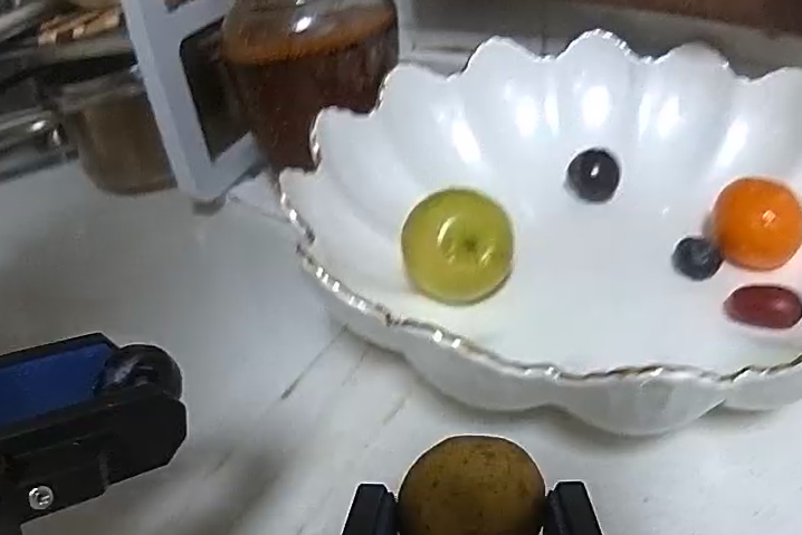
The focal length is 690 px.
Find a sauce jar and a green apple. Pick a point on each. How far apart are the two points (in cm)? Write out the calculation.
Sauce jar: pixel (309, 53), depth ~ 33.0 cm
Green apple: pixel (457, 245), depth ~ 27.9 cm
Difference in the image plane ~ 13.2 cm
Depth difference = 33.0 - 27.9 = 5.1 cm
Straight-line distance = sqrt(difference in the image plane**2 + depth difference**2) = sqrt(13.2**2 + 5.1**2) = 14.2 cm
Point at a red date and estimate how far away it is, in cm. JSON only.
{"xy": [764, 306], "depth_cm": 26.6}
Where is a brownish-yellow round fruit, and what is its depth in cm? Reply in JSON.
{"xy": [474, 518], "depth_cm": 11.4}
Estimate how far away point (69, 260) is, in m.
0.395
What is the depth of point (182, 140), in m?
0.365
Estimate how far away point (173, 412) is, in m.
0.138
